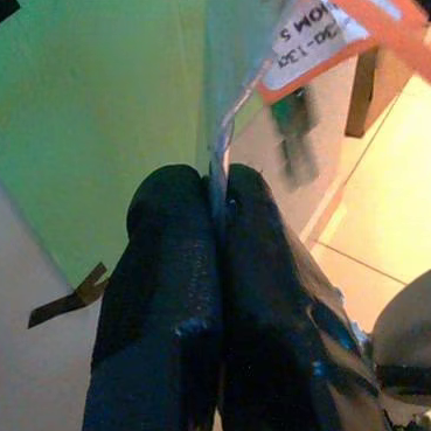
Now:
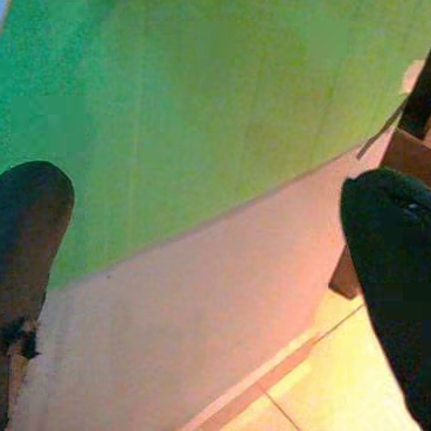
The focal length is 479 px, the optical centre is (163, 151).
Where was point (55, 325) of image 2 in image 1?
hidden
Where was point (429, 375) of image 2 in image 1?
on the gripper
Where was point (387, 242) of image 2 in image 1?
on the gripper
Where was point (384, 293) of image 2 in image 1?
on the gripper
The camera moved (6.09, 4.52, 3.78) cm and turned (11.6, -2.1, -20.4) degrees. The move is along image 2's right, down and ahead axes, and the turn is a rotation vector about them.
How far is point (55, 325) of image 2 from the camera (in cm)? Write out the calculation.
Match in image 1: hidden, so can't triangulate
Depth ≈ 42.2 cm
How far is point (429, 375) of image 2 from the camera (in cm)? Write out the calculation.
Match in image 1: it moves with the camera, so can't triangulate
Depth ≈ 6.9 cm
